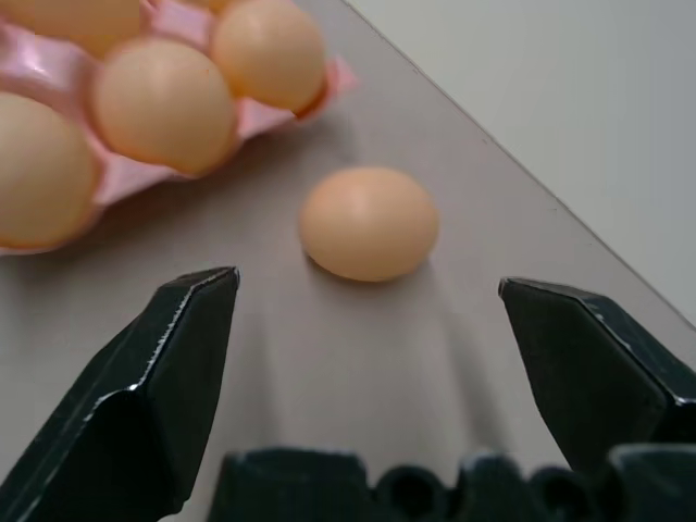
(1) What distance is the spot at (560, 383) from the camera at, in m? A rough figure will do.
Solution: That's 0.08 m.
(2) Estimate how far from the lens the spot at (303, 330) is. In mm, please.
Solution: Maybe 137 mm.
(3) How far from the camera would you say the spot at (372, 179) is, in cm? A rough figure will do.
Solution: About 14 cm from the camera.
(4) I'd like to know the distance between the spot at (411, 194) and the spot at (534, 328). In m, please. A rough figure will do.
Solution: Roughly 0.07 m.
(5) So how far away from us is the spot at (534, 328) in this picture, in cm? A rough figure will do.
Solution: Its depth is about 9 cm.
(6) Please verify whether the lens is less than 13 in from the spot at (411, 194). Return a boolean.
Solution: True
